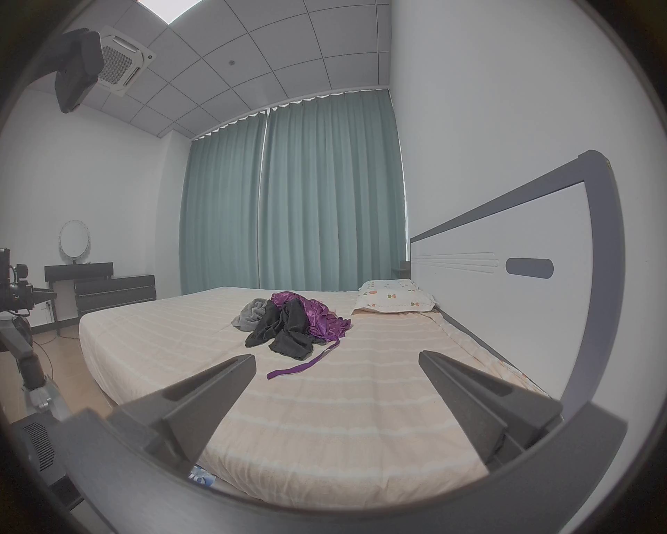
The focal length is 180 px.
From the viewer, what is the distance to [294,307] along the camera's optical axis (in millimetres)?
684

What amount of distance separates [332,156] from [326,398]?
2182 mm

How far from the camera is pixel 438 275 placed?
859 mm

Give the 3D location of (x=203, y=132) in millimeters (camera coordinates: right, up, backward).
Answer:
(-2227, 2297, -2201)

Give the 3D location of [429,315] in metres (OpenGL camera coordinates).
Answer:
(0.457, -0.229, -0.773)

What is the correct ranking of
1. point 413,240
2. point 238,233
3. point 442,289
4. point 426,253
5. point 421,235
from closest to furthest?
point 442,289 → point 426,253 → point 421,235 → point 413,240 → point 238,233

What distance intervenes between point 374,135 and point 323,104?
853 millimetres

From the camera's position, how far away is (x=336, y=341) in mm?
603

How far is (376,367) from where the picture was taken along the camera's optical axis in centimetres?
43.4

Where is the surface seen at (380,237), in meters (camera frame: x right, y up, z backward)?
(0.501, 0.310, -1.837)

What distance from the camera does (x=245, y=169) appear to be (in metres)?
2.087

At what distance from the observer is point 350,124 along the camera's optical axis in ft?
5.915

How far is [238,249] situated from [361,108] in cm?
236.2

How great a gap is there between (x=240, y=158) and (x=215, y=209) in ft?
2.617

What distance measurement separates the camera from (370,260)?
1870mm

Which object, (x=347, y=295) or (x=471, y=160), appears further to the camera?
(x=347, y=295)

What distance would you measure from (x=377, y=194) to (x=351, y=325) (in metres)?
1.530

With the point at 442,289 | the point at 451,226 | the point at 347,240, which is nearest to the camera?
the point at 451,226

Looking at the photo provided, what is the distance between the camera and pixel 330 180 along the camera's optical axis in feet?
6.190

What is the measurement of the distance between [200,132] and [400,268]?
148.75 inches

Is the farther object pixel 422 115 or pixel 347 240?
pixel 347 240

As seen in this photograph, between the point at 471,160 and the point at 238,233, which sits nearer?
the point at 471,160

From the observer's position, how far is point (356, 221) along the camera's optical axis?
186.7 cm
